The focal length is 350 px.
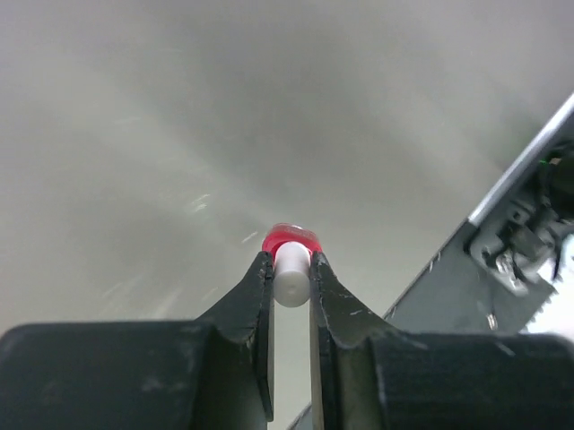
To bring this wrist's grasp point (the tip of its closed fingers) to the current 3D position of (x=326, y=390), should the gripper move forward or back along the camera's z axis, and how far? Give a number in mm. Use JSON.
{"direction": "back", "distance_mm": 91}

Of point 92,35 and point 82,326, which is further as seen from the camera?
point 92,35

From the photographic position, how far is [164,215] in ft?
0.87

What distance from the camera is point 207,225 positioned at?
10.64 inches

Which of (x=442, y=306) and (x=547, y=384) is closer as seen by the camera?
(x=547, y=384)

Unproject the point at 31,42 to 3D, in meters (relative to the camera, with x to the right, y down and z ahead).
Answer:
(-0.176, -0.117, 0.235)

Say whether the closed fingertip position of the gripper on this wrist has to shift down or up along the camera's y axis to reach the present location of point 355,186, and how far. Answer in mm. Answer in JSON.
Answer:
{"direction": "up", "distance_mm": 42}

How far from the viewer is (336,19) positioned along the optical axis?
10.11 inches

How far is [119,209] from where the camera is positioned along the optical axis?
0.26 m

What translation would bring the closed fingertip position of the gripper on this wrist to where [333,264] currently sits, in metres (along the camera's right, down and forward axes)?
(0.033, 0.021, 0.139)

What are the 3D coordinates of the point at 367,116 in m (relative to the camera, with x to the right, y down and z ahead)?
(0.059, -0.077, 0.272)

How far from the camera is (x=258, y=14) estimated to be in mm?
250

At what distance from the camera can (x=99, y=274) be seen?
26.6 centimetres

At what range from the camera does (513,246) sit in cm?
28.5

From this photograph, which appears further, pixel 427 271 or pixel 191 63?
pixel 427 271

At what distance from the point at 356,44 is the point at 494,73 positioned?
0.12 m

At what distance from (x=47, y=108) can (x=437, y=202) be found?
30.3cm

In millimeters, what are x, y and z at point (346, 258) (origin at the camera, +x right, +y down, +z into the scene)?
(45, 35, 289)

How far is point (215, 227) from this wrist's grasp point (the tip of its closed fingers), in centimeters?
13.6

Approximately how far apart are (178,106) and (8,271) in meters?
0.18

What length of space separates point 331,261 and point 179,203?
128mm

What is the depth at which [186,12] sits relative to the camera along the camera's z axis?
244mm

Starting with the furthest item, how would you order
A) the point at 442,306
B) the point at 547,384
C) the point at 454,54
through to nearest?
the point at 442,306, the point at 454,54, the point at 547,384

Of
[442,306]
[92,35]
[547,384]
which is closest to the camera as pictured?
[547,384]

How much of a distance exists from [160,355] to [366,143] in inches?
10.31

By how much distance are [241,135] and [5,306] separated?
0.722 ft

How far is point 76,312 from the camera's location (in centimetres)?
26.9
